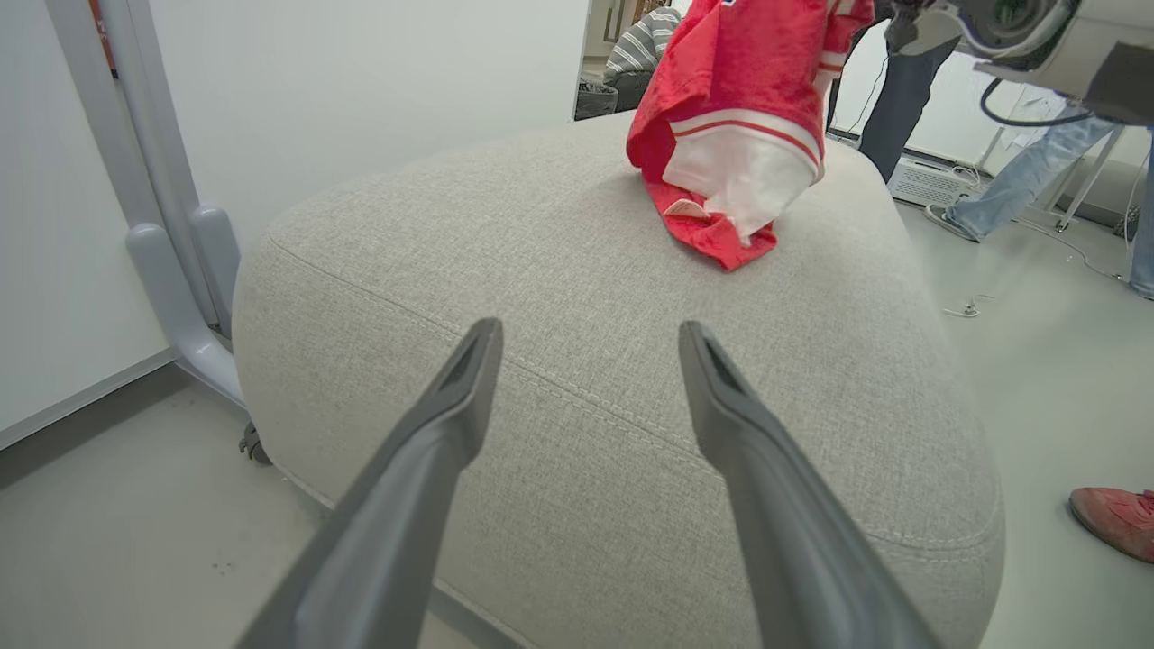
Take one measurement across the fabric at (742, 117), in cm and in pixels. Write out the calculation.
True span ≈ 12.6 cm
Opposite edges: (650, 88), (822, 142)
Span in the image = √((822 − 650)² + (142 − 88)²) = 180 px
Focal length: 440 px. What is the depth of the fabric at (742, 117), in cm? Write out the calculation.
Distance from the camera = focal length × true span / span in the image = 440 × 12.6 / 180 = 30.8 cm
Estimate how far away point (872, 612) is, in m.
0.048
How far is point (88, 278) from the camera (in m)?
0.421
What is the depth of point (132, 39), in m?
0.385
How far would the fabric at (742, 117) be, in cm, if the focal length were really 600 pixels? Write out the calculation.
Distance from the camera = focal length × true span / span in the image = 600 × 12.6 / 180 = 42.0 cm
